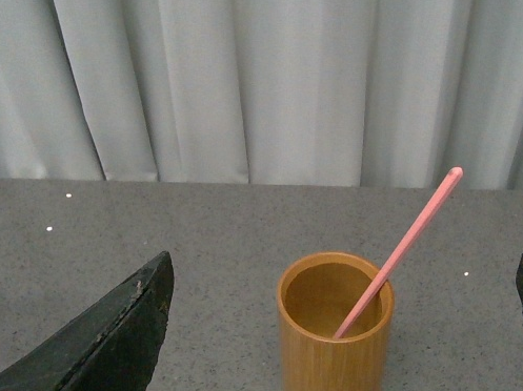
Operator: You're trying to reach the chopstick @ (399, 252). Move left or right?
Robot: right
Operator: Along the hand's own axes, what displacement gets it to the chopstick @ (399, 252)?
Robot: right by 5.5 cm, down by 11.6 cm, forward by 13.6 cm
